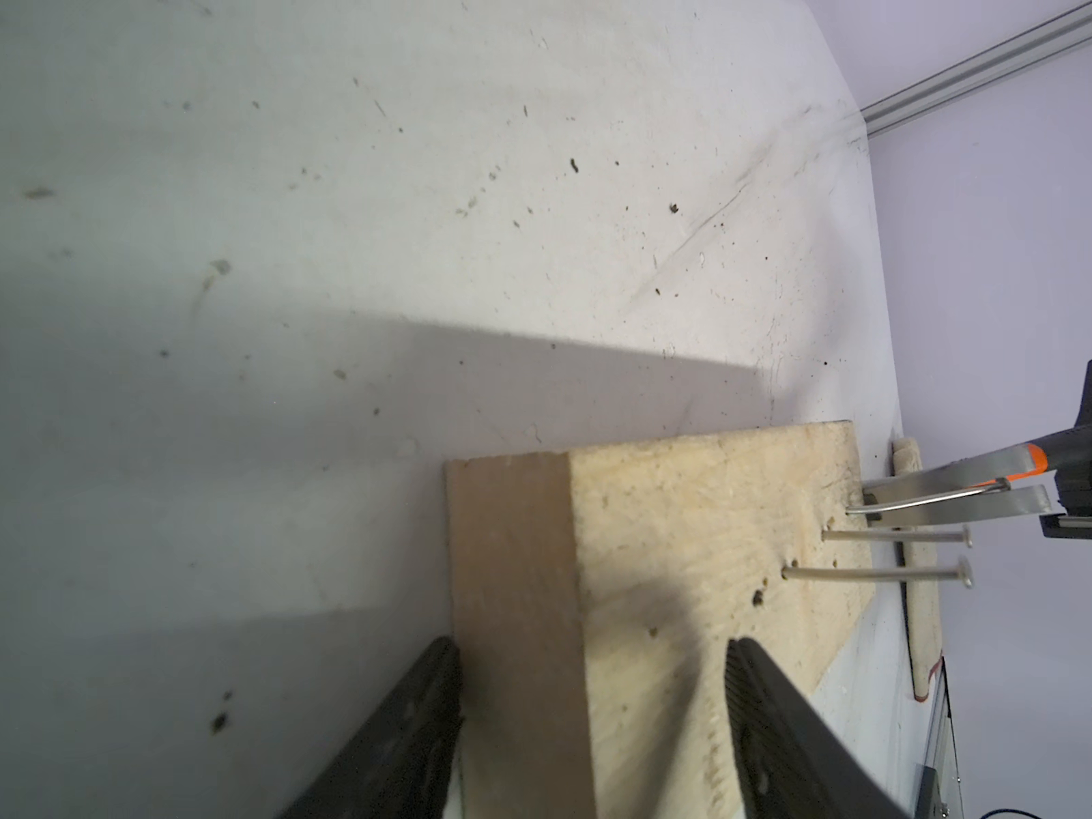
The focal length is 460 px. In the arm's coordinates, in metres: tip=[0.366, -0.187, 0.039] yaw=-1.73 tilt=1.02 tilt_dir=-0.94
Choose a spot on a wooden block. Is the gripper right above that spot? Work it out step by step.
Wooden block: at (621, 553)
Going straight down, the gripper lands at: (600, 664)
Error right in the picture ≈ -0.009 m (as if seen from straight overhead; perspective puts the point's pixel right of the landing spot)
Error up in the picture ≈ 0.023 m
Picture right, in the arm's axes = (cos(yaw), sin(yaw)) = (cos(-1.73), sin(-1.73)) = (-0.159, -0.987)
Picture up, in the arm's axes = (-sin(yaw), cos(yaw)) = (0.987, -0.159)
Move = error right × picture right + error up × picture up = -0.009 × (-0.159, -0.987) + 0.023 × (0.987, -0.159) = (0.024, 0.005) m
Goal = tip + move = (0.366, -0.187) + (0.024, 0.005) = (0.390, -0.182) m
Distance to move = √(0.024² + 0.005²) = 0.025 m
Lined up (within 0.02 m)? 0.025 ≥ 0.02, so no
